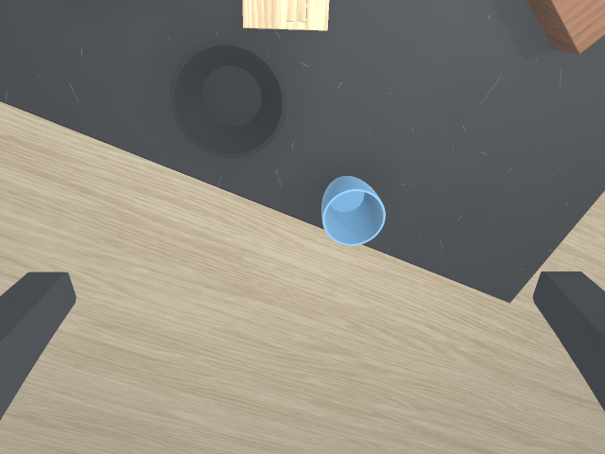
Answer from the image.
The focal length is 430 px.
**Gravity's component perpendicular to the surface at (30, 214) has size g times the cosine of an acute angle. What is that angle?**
0 deg.

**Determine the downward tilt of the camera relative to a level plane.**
62 deg.

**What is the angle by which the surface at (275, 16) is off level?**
0 deg.

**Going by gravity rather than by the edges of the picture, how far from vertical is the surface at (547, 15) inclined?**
0 deg.

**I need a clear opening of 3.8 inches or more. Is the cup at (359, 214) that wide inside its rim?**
No.

